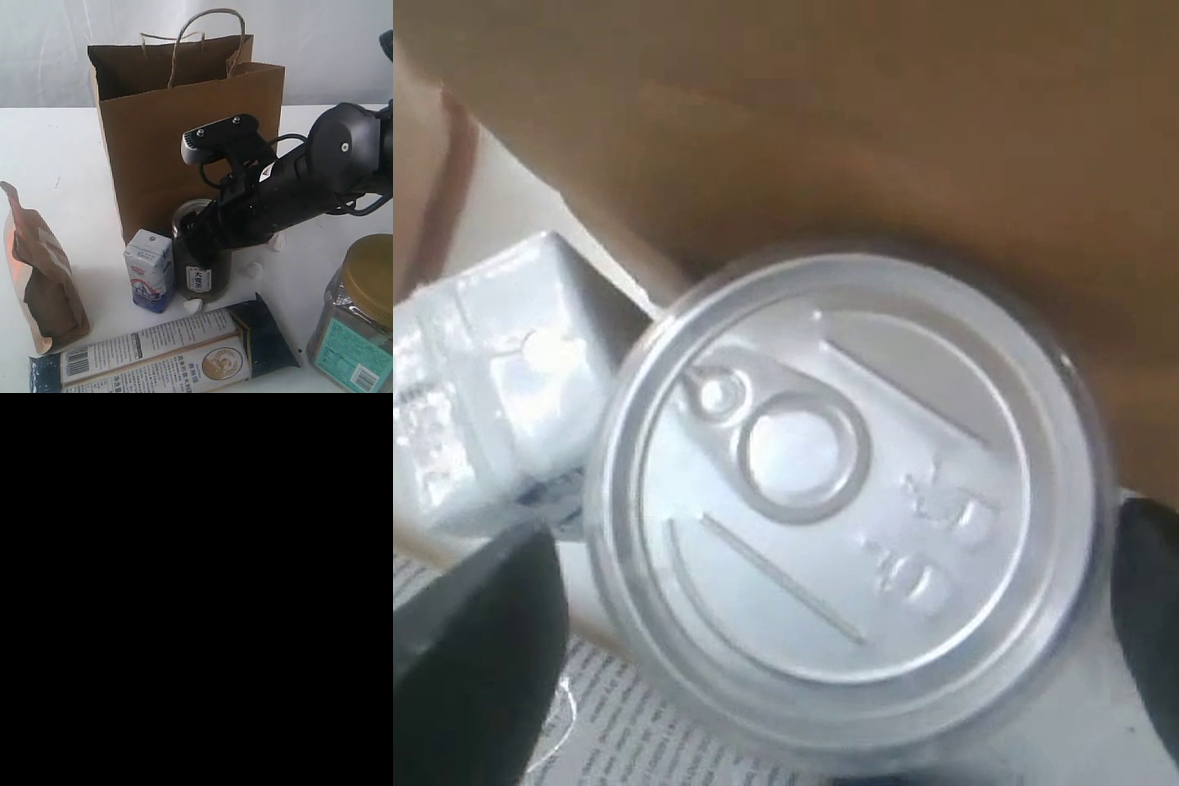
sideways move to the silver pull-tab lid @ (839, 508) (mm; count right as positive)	1
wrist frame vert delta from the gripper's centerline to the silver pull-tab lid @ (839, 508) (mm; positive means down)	-16
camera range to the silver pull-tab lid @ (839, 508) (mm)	110
